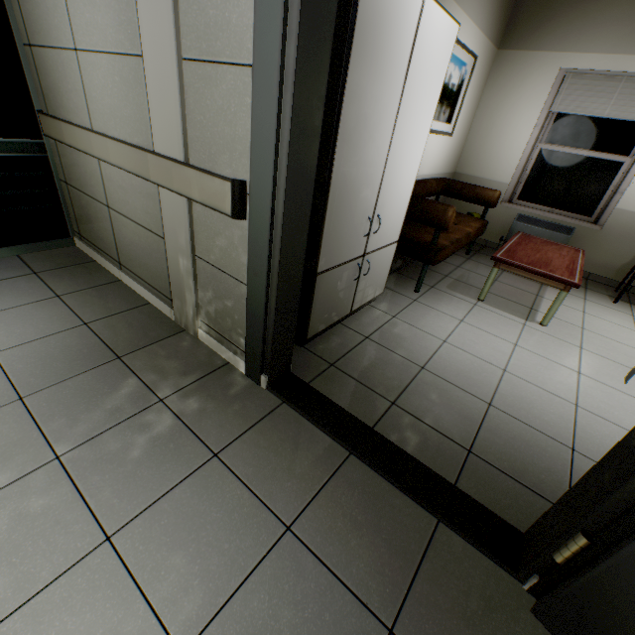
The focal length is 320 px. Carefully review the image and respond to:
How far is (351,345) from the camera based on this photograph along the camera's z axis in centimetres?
253

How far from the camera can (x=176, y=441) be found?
163 cm

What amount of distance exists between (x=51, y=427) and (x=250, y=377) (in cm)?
103

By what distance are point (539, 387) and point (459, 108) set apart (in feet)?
12.7

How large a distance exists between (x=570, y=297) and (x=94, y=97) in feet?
17.1

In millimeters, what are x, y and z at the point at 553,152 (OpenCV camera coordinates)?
(3421, -2398, 4609)

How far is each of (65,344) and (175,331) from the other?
0.66 m

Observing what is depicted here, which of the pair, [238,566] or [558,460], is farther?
[558,460]

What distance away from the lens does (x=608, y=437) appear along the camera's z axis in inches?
82.4

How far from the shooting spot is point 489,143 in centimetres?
493

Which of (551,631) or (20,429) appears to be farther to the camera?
(20,429)

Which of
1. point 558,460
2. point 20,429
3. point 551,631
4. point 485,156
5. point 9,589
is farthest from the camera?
point 485,156

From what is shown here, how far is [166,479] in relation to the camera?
1.46m

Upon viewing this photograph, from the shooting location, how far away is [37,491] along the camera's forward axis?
1.35m

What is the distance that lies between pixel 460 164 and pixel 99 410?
588 cm

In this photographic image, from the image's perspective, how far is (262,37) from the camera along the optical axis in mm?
1158

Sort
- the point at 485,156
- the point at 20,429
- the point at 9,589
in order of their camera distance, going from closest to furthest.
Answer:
the point at 9,589, the point at 20,429, the point at 485,156

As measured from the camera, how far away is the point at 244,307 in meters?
1.87

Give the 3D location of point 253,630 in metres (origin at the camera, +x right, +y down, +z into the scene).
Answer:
(-0.22, 1.07, 1.09)

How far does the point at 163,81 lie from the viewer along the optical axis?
1572mm

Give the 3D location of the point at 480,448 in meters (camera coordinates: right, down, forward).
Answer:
(0.96, 0.77, 1.87)

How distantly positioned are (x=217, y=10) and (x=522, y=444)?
8.79 ft

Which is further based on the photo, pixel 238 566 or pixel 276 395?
pixel 276 395
